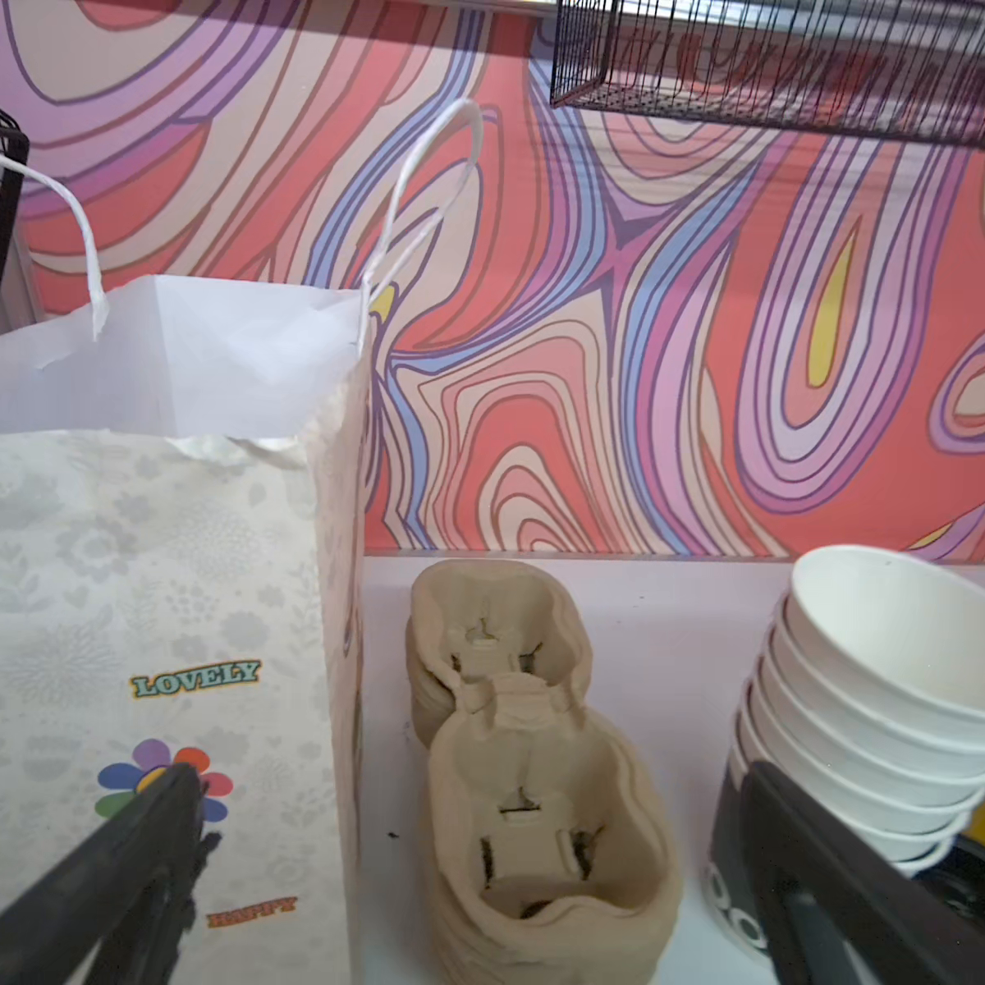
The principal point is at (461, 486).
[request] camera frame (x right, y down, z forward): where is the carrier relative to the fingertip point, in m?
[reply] (0.033, 0.085, 0.187)
